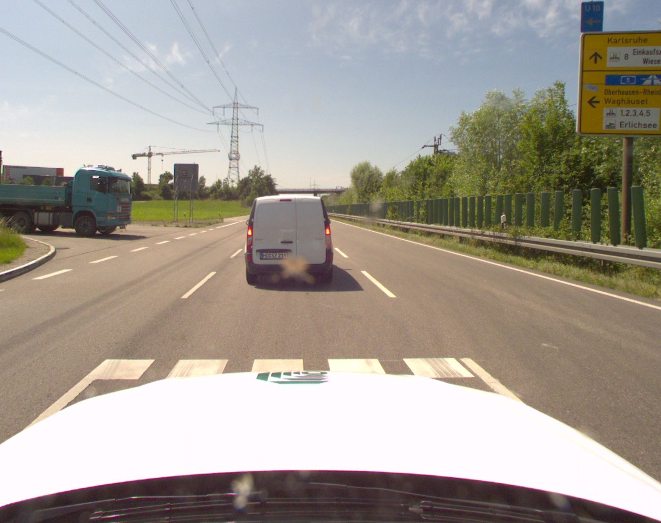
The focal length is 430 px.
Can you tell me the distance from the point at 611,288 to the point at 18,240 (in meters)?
16.4

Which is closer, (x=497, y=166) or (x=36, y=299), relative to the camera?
(x=36, y=299)

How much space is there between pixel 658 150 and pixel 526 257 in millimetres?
5138

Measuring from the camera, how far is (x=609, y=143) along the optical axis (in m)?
13.8

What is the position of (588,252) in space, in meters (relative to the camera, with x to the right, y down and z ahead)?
(5.61, -0.27, 10.26)

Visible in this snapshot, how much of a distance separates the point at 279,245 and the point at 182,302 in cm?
211

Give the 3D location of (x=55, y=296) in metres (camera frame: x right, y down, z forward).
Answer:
(-4.81, 0.61, 7.24)

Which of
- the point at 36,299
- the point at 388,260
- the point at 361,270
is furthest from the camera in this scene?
the point at 388,260

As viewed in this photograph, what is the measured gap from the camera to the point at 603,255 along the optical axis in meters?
9.80

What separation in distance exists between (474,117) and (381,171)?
3653 cm

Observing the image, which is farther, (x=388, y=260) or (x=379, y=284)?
(x=388, y=260)

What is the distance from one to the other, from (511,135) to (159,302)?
18.6m

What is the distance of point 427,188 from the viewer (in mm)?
29441

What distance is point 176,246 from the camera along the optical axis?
55.4 feet

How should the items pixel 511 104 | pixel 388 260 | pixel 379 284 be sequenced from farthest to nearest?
pixel 511 104 → pixel 388 260 → pixel 379 284

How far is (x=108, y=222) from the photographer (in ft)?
65.7

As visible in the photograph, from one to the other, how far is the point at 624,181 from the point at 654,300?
942cm

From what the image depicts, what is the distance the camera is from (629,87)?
10.9m

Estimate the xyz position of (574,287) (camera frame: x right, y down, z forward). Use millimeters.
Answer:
(4422, 427, 8617)

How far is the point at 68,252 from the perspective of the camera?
46.5 ft

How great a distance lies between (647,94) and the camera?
10.9m

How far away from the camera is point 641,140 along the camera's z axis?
521 inches

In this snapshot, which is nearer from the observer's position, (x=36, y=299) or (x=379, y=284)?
(x=36, y=299)
